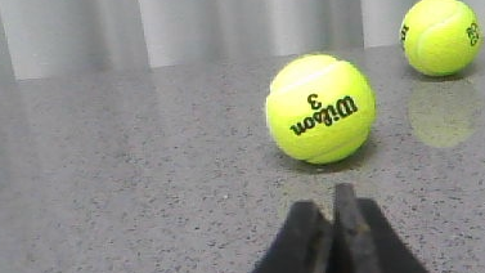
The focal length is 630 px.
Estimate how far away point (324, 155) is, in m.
0.380
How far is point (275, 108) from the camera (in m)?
0.379
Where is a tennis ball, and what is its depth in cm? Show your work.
Pixel: (322, 99)
Edges: (269, 94), (371, 124)
Span in the image = √((371 − 269)² + (124 − 94)²) = 106 px
True span ≈ 6.5 cm
Depth = focal length × true span / span in the image = 630 × 6.5 / 106 = 38.6 cm
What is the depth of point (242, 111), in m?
0.513
